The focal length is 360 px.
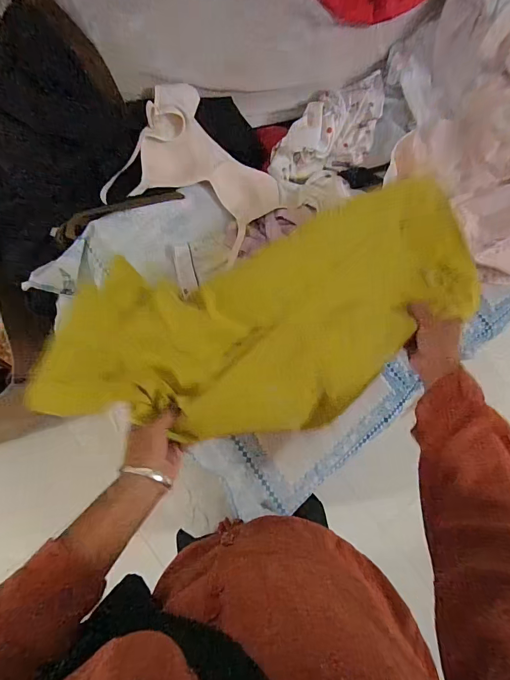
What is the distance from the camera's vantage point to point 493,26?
0.700 m

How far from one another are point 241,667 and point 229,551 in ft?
0.510

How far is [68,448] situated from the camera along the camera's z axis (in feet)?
5.137

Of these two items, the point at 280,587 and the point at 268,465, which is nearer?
the point at 280,587

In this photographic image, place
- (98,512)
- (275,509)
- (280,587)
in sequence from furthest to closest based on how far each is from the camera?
(275,509) > (98,512) > (280,587)

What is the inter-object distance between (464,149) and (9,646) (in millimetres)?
937

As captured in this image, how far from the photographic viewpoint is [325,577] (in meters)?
0.326

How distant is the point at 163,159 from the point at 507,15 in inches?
27.55

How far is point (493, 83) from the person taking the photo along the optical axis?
72.0 centimetres

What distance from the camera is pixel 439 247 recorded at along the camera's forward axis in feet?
1.775

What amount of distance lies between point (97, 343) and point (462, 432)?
16.99 inches

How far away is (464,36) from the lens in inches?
29.47

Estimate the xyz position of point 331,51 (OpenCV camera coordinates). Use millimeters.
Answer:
(160, -602, 755)

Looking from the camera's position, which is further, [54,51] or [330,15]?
[330,15]

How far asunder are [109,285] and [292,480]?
1.270 feet

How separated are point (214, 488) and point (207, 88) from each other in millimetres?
731

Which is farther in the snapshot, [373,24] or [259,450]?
[373,24]

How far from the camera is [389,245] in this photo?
1.804 ft

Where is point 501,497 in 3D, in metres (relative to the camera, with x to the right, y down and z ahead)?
(0.225, 0.144, 0.330)

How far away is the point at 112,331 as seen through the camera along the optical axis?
1.515 ft

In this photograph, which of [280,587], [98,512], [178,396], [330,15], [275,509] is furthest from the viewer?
[330,15]

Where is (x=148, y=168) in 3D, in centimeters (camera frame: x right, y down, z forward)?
(-18.9, -30.5, 64.4)

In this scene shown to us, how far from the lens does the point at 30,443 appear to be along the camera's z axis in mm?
1477
